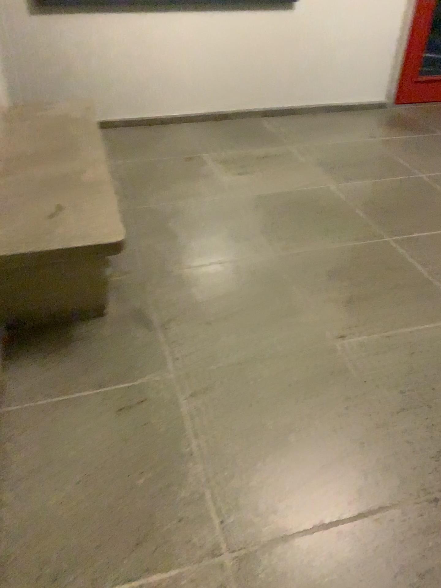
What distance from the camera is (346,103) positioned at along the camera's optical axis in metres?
4.47

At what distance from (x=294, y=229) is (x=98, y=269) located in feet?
4.03

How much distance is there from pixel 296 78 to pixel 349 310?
2.76m

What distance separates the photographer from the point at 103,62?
3.69m

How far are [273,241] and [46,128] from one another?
1.40 metres

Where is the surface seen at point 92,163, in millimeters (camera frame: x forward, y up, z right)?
(2301, 586, -600)

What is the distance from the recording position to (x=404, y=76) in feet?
14.4

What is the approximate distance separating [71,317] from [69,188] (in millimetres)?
550

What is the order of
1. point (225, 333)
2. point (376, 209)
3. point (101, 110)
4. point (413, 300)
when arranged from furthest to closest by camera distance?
point (101, 110), point (376, 209), point (413, 300), point (225, 333)

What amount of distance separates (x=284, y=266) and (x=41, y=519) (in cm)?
156

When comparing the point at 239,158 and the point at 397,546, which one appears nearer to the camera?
the point at 397,546

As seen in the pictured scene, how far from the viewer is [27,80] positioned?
11.8 feet

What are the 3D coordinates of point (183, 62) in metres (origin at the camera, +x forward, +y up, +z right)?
(3.86, 1.78, -0.28)

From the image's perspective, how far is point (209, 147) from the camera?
146 inches

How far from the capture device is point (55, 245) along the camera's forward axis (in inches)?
68.7

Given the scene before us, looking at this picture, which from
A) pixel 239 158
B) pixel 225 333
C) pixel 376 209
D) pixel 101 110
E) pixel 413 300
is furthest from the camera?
pixel 101 110

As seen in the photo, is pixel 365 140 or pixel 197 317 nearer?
pixel 197 317

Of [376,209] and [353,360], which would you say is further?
[376,209]

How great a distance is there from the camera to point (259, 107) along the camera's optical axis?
425 cm

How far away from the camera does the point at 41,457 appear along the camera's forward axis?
1570 millimetres

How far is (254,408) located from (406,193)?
209 cm

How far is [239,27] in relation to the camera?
3844 mm

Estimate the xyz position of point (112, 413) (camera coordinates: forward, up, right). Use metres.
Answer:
(1.72, -0.44, -0.38)
